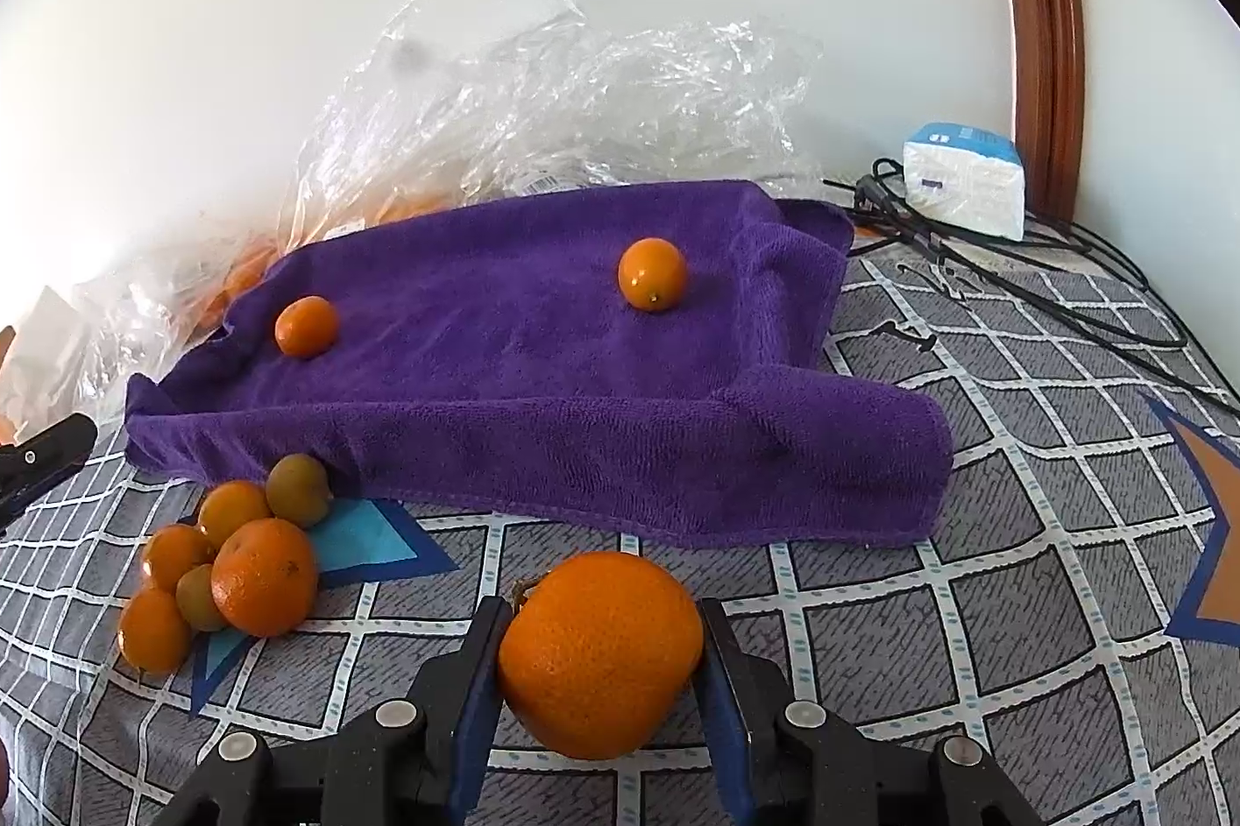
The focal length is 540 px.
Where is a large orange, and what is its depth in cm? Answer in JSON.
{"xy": [601, 646], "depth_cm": 9.0}
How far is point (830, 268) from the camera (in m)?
0.181
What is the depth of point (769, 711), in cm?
7.7
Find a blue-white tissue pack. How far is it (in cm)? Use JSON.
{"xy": [962, 172], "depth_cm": 25.1}
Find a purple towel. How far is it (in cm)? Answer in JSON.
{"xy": [494, 374], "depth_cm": 22.0}
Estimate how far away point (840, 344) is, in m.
0.201
